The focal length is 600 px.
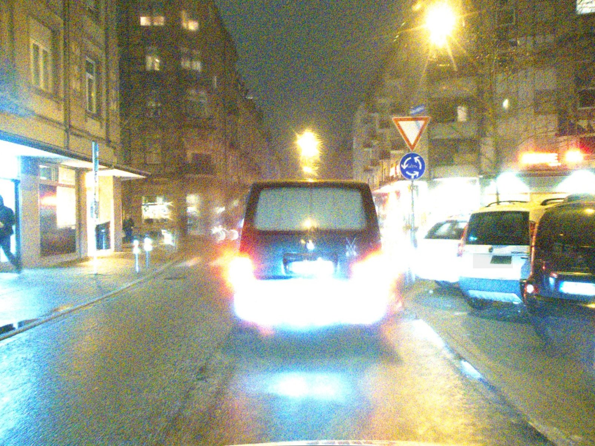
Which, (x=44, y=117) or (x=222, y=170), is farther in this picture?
(x=222, y=170)

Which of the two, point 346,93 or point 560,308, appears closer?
point 560,308

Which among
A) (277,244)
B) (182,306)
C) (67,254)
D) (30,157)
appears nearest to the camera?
(277,244)

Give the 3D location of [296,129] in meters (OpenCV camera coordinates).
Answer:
(-0.01, -1.03, 6.93)

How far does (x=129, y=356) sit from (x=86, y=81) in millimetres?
17865

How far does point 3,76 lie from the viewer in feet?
52.6

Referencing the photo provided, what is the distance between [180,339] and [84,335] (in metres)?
1.32

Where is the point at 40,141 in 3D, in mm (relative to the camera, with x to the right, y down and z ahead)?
(-7654, -2329, 18170)

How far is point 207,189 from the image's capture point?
48.8 metres

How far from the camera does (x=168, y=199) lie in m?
47.0

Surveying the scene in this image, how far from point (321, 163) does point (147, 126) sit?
139 ft

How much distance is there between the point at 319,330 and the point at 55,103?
15399 millimetres

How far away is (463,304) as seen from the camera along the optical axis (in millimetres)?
8963

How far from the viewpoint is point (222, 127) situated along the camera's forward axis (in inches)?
2329

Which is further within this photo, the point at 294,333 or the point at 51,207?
the point at 51,207

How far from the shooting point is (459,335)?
7.77 meters

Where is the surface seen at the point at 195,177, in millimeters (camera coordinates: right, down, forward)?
(-8012, -3427, 47273)

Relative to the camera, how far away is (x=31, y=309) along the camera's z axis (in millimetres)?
10202

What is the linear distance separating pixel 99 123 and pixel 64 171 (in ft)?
11.2

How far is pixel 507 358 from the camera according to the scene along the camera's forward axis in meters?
6.47

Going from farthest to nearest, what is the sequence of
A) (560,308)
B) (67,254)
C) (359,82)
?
(67,254)
(359,82)
(560,308)

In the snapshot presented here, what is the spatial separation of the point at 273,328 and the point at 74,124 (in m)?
15.8

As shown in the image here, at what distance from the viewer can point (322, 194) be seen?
280 inches
